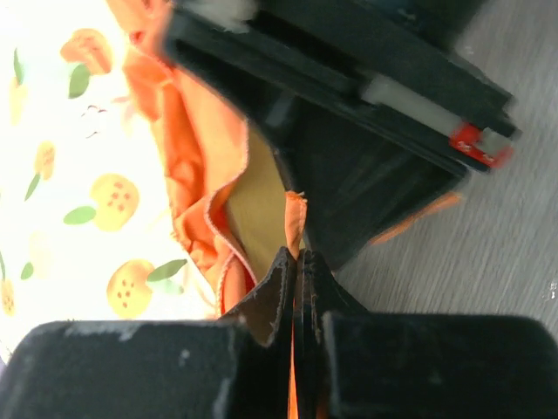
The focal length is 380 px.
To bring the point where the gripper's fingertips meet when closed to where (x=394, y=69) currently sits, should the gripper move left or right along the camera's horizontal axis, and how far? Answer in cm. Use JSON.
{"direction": "right", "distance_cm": 1.7}

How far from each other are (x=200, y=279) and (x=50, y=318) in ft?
0.409

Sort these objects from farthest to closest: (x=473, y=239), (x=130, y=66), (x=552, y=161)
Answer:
1. (x=130, y=66)
2. (x=473, y=239)
3. (x=552, y=161)

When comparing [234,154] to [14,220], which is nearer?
[234,154]

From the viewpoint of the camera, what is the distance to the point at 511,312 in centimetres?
21.9

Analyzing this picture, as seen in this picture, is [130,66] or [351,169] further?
[130,66]

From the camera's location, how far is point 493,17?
0.682ft

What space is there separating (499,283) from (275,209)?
0.149 metres

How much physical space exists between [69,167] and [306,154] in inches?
8.02

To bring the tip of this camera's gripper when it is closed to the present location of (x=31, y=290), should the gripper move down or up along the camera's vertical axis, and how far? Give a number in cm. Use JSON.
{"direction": "down", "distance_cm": 4.0}

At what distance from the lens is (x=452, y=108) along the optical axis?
0.295 ft

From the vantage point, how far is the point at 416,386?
30 millimetres

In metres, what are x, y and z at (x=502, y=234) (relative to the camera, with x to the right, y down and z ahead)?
(0.136, 0.015, 0.218)

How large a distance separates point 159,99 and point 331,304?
0.215 metres

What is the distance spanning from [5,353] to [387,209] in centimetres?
35.7

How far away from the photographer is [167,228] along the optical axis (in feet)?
0.805

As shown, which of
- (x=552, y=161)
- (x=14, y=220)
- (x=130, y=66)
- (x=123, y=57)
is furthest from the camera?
(x=14, y=220)

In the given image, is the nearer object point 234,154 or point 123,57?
point 234,154

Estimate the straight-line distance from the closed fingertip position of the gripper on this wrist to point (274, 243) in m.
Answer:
0.092

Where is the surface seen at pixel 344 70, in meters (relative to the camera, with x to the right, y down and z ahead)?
(0.017, -0.035, 0.093)

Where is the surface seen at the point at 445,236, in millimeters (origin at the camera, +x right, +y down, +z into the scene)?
(111, 18, 242)

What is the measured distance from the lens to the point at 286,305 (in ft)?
0.292

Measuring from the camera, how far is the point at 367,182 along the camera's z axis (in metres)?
0.131

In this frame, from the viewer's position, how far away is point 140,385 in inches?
1.24

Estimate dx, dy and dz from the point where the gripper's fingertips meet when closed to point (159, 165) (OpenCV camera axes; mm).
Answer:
(-86, -47, 102)

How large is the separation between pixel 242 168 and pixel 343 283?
13.9 cm

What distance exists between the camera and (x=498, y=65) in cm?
20.9
